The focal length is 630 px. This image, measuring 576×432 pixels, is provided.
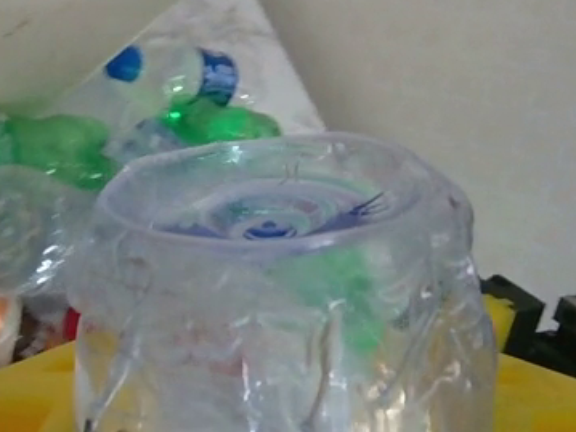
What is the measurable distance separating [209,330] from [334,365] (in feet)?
0.040

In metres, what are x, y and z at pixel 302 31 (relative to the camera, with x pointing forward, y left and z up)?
(0.827, -0.019, 0.247)

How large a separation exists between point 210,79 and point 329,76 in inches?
12.32

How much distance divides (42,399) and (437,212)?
2.02 inches

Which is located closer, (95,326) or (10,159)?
(95,326)

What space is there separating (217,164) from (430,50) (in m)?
0.705

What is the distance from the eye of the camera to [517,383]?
7.9cm

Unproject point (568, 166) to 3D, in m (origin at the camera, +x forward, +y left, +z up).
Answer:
(0.682, -0.306, 0.055)

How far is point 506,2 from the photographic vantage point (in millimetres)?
682

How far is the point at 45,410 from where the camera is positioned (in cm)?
7.2

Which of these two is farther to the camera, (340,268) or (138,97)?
(138,97)

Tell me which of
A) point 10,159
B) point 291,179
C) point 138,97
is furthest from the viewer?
point 138,97

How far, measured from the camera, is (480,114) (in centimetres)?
72.3

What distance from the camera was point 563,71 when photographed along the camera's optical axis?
665mm

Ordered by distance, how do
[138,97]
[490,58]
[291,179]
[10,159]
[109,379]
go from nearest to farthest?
[109,379]
[291,179]
[10,159]
[138,97]
[490,58]

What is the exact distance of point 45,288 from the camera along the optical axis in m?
0.311

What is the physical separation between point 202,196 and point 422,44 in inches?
28.13

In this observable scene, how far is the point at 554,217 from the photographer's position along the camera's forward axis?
2.303 feet

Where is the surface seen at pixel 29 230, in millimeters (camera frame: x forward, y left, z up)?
(295, 122, -7)

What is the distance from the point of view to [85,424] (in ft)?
0.202

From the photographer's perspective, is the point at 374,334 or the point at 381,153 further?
the point at 381,153

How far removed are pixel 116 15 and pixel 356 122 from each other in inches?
20.19

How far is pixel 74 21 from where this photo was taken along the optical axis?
323 millimetres
